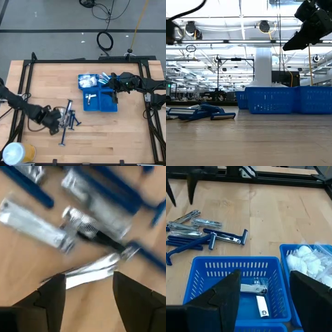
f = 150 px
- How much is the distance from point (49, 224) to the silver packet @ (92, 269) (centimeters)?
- 6.2 cm.
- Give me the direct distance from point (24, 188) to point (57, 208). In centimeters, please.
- 3.5 cm.
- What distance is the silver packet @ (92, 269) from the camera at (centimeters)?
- 15.0 cm.
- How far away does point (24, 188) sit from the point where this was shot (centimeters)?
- 13.8 cm.
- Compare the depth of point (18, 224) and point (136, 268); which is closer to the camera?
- Point (18, 224).
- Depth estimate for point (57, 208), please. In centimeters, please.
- 14.6 cm.
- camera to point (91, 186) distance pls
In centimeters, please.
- 14.7 cm.
